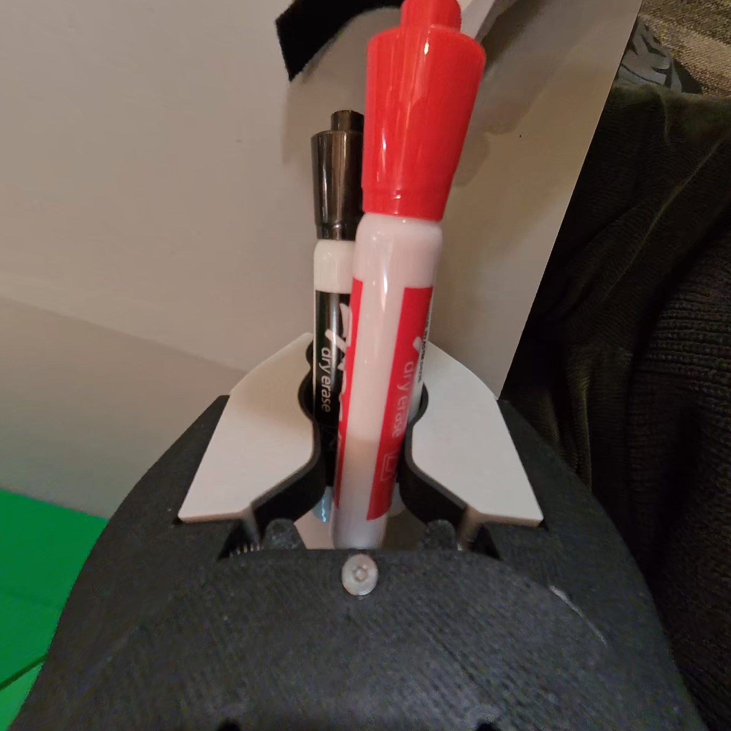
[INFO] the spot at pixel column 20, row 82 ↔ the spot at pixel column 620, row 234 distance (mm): 333
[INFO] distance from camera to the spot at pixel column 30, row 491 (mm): 149
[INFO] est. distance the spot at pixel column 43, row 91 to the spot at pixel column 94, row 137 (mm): 30
